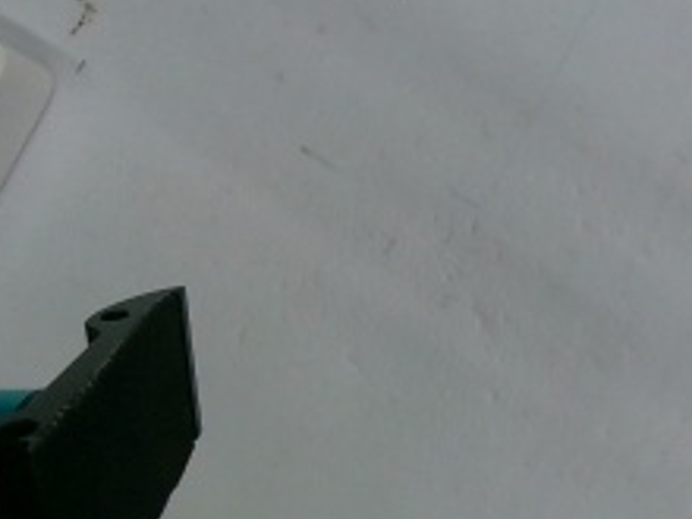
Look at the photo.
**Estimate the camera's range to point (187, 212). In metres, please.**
0.248

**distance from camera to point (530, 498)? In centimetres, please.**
23.5

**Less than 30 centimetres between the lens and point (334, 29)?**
yes

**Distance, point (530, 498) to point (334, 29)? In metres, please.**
0.180

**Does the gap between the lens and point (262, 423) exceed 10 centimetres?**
yes

